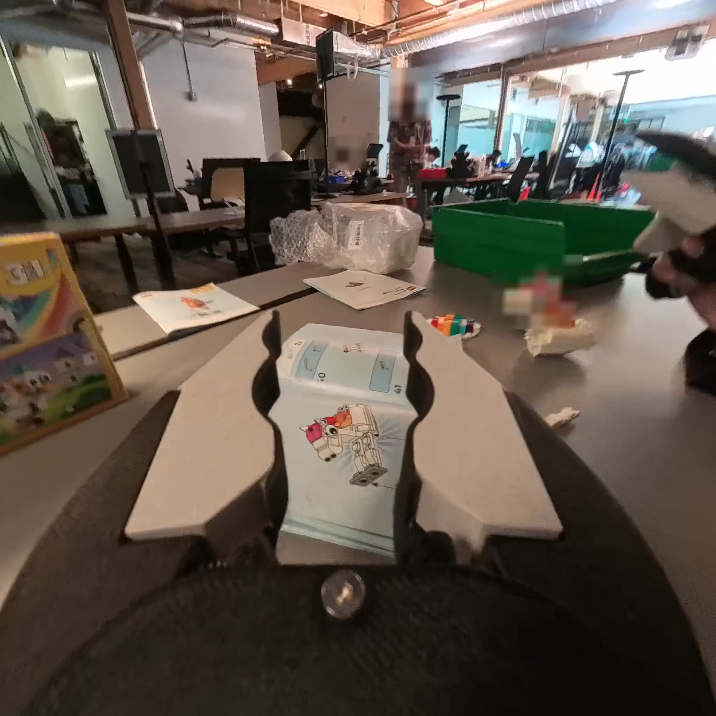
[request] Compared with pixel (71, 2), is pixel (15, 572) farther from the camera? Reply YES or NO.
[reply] NO
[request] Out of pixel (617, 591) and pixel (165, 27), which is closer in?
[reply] pixel (617, 591)
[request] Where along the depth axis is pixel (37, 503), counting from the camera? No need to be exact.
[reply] 22 cm
